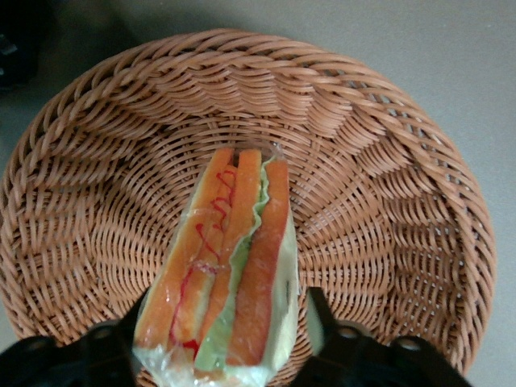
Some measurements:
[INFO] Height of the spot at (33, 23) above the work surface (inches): 0.0
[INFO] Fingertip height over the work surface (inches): 2.8
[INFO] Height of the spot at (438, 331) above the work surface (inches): 1.8
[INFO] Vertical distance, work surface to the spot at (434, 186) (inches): 2.0
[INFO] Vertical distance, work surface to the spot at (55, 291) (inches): 1.4
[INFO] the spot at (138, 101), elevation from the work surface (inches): 1.5
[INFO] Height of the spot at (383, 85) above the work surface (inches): 2.2
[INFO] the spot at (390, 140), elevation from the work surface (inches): 1.8
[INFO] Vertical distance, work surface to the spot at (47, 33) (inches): 0.0
